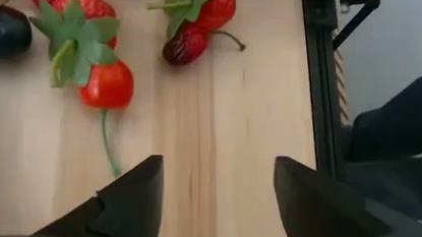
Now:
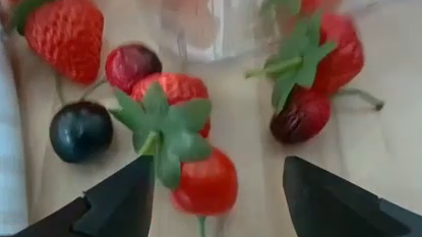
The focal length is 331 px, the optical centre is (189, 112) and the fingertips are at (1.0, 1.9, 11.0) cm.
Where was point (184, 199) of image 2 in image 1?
[91, 94]
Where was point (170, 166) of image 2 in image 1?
[82, 67]
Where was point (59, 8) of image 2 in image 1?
out of view
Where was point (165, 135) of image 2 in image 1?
[79, 43]
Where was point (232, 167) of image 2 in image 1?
[130, 75]
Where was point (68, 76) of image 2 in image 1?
out of view
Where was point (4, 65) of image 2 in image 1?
out of view
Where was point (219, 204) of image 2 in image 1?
[118, 102]
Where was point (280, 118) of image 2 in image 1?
[170, 45]
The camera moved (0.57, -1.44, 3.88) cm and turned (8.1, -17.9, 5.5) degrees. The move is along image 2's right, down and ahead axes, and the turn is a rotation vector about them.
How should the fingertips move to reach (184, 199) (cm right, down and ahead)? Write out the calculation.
Match in image 1: (91, 94)
Lens distortion: small
Corrected for the turn = (91, 94) rotated by (-8.1, 17.9, -5.5) degrees = (198, 145)
Disparity in y = 145 − 199 = -54 px
Pixels from centre = 145 − 112 = 33 px
Depth = (focal length × move down − pixels from centre × move ahead) / disparity = (331 × (-1.44) − 33 × 3.88) / (-54) = (-476.64 − 128.04) / (-54) = -604.68 / (-54) = 11.2 cm
Right of the camera = (x − centre x) × depth / focal length = (184 − 189) × 11.2 / 331 = -0.2 cm
Down from the camera = (y − centre y) × depth / focal length = (199 − 112) × 11.2 / 331 = 2.9 cm
From the fingertips = (right, down, depth) − fingertips = (-0.2, 2.9, 11.2) − (1.0, 1.9, 11.0) = (-1.2, 1.0, 0.2) cm
Is that point where the fingertips would close? maybe
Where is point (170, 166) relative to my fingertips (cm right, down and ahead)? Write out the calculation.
Match in image 1: (82, 67)
Lens distortion: small
Corrected for the turn = (82, 67) rotated by (-8.1, 17.9, -5.5) degrees = (188, 120)
Disparity in y = 120 − 166 = -46 px
Pixels from centre = 120 − 112 = 8 px
Depth = (focal length × move down − pixels from centre × move ahead) / disparity = (331 × (-1.44) − 8 × 3.88) / (-46) = (-476.64 − 31.04) / (-46) = -507.68 / (-46) = 11.0 cm
Right of the camera = (x − centre x) × depth / focal length = (170 − 189) × 11.0 / 331 = -0.6 cm
Down from the camera = (y − centre y) × depth / focal length = (166 − 112) × 11.0 / 331 = 1.8 cm
From the fingertips = (right, down, depth) − fingertips = (-0.6, 1.8, 11.0) − (1.0, 1.9, 11.0) = (-1.6, -0.1, 0.0) cm
Is that point where the fingertips would close? yes
